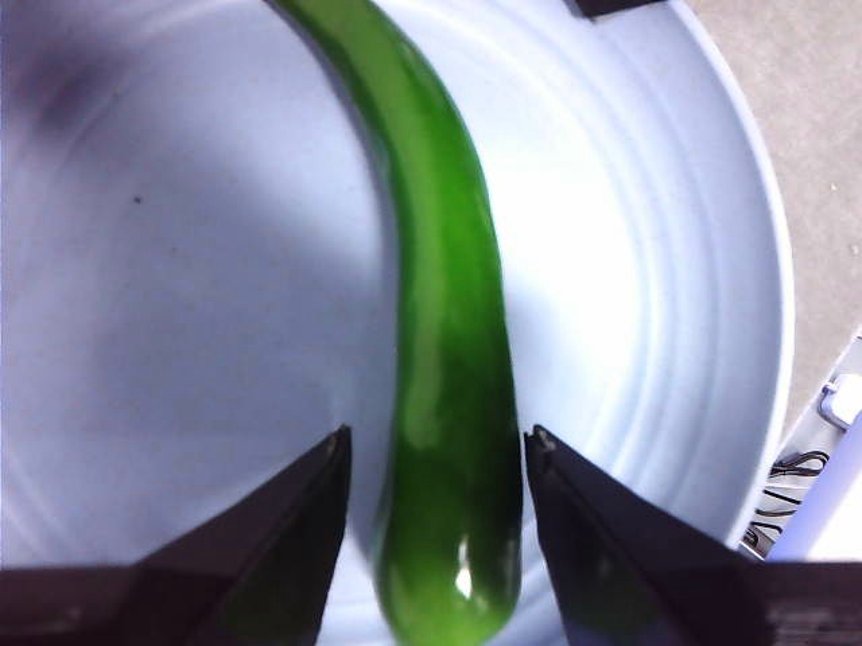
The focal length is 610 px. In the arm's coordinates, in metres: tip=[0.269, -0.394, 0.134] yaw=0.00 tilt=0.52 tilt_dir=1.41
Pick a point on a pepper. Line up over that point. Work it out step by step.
Pepper: pixel (447, 559)
Where the gripper would land: (433, 444)
Gap right in the picture ≈ 0.003 m
Gap up in the picture ≈ -0.026 m
Picture right, in the arm's axes = (cos(yaw), sin(yaw)) = (cos(0.00), sin(0.00)) = (1.000, 0.000)
Picture up, in the arm's axes = (-sin(yaw), cos(yaw)) = (0.000, 1.000)
Move = gap right · picture right + gap up · picture up = 0.003 · (1.000, 0.000) + (-0.026) · (0.000, 1.000) = (0.003, -0.026) m
Goal = tip + move = (0.269, -0.394) + (0.003, -0.026) = (0.272, -0.420) m
Distance to move = √(0.003² + (-0.026)²) = 0.026 m
Lined up before the move (within 0.02 m)? 0.026 ≥ 0.02, so no
